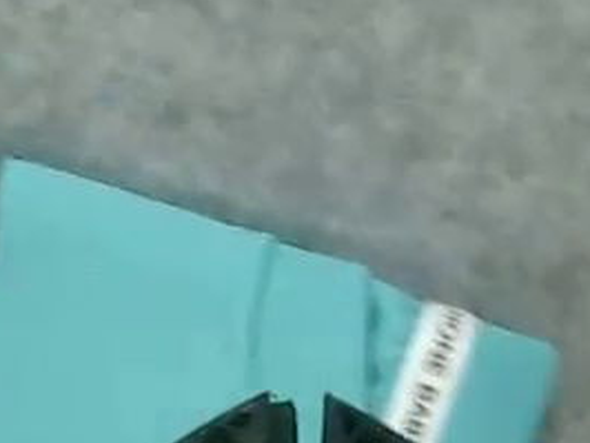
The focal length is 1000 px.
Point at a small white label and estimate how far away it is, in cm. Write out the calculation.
Location: (440, 351)
Edges: (401, 364), (458, 384)
Span in pixels = sqrt((458 - 401)**2 + (384 - 364)**2) = 60 px
Real span ~ 1.2 cm
Distance = focal length * real span / span in pixels = 1000 * 1.2 / 60 = 20.0 cm
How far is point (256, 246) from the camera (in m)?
0.19
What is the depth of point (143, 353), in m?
0.19
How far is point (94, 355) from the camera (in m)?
0.19
